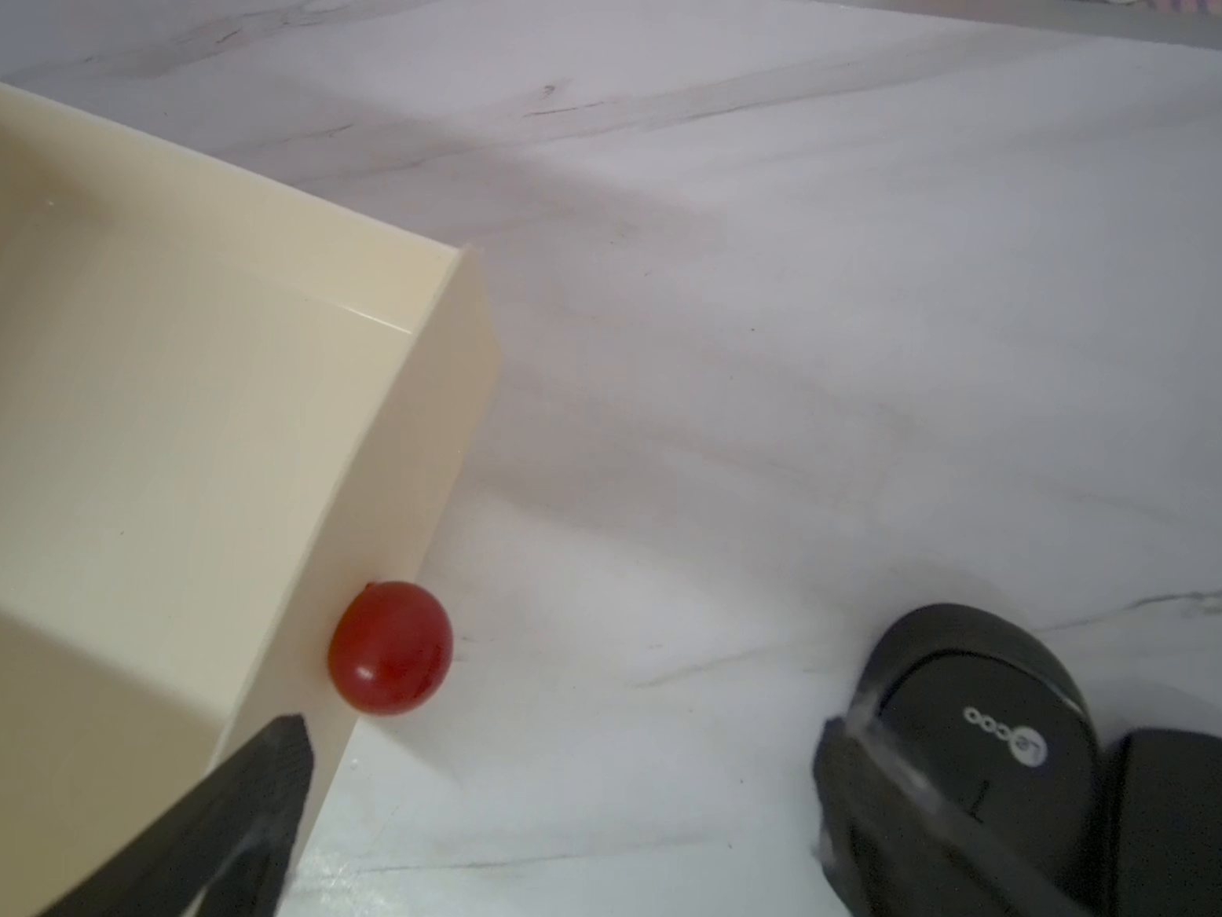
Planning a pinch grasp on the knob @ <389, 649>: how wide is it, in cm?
3.1
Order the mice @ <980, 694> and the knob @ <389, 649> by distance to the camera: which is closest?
knob
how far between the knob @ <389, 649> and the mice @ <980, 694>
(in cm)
17.0
